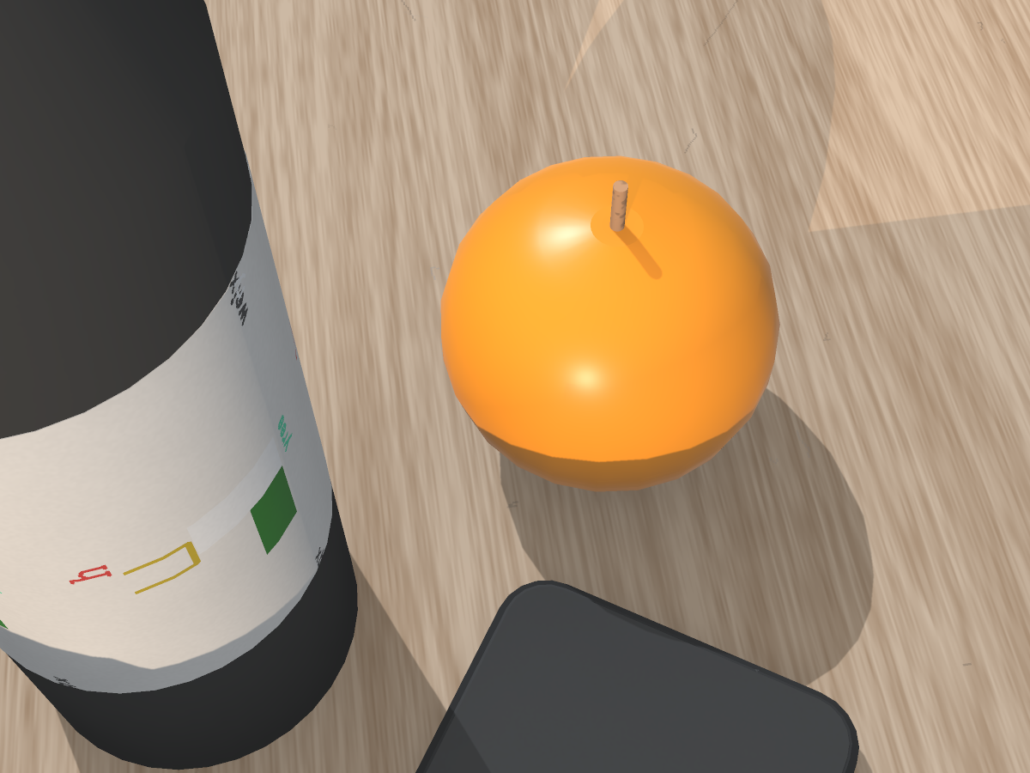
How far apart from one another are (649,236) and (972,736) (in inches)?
4.20

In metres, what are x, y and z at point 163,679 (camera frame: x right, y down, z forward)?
(-0.053, 0.044, 0.199)

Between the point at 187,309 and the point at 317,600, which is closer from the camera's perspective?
the point at 187,309

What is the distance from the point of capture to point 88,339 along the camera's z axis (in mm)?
132

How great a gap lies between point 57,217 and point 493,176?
0.640 feet

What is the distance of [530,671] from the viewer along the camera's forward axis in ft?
0.772

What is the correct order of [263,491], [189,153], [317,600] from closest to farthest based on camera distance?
[189,153] < [263,491] < [317,600]

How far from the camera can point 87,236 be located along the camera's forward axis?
4.83 inches

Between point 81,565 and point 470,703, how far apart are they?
89 mm

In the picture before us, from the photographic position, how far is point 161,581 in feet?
0.572

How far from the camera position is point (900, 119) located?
1.040 feet

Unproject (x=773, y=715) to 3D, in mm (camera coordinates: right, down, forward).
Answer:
(45, 57, 231)

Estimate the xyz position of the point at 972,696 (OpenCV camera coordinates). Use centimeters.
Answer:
(8.3, 5.6, 24.1)

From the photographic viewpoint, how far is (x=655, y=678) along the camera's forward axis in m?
0.235

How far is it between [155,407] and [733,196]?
0.188 metres

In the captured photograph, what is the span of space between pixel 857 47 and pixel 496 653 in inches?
7.26

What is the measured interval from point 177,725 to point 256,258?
0.311ft

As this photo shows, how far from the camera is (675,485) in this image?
265 mm

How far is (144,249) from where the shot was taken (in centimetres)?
13.0

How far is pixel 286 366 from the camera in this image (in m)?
0.176

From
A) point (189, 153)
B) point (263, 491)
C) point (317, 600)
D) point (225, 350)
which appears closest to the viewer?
point (189, 153)

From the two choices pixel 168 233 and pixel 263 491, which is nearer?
pixel 168 233
